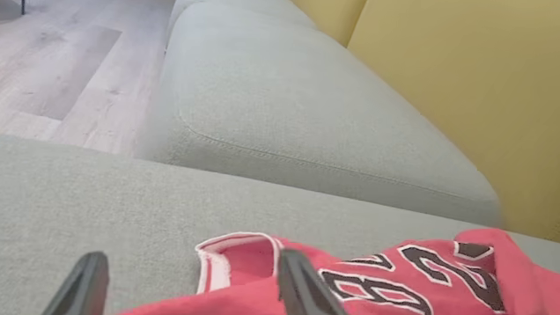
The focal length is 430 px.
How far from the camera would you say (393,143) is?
709 mm

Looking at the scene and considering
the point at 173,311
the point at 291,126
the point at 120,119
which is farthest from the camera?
the point at 120,119

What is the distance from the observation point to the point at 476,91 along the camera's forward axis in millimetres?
909

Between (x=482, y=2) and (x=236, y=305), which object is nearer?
(x=236, y=305)

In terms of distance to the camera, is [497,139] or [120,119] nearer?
[497,139]

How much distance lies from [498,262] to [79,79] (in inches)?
54.82

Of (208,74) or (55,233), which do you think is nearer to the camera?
(55,233)

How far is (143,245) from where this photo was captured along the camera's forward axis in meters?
0.285

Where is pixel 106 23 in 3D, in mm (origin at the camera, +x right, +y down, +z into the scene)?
(-836, -660, 2032)

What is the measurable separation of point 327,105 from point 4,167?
52.8 cm

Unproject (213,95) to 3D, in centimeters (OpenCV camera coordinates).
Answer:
(-10.3, -9.5, 66.6)

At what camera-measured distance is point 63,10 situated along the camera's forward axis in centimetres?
200.1

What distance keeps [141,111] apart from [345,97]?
2.437 ft

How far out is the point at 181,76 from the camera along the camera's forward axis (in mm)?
747

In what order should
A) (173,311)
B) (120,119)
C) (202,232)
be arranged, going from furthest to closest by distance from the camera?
(120,119) > (202,232) > (173,311)

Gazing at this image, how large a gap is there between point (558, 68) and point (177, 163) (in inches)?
23.93

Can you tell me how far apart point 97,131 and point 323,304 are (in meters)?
1.163

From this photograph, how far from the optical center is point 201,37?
0.989 meters

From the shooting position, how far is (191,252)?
0.295m

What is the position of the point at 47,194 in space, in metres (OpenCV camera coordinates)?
(-0.178, 0.027, 0.304)

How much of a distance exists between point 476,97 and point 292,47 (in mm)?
412

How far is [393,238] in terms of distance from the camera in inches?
15.99

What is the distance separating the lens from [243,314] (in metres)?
0.172
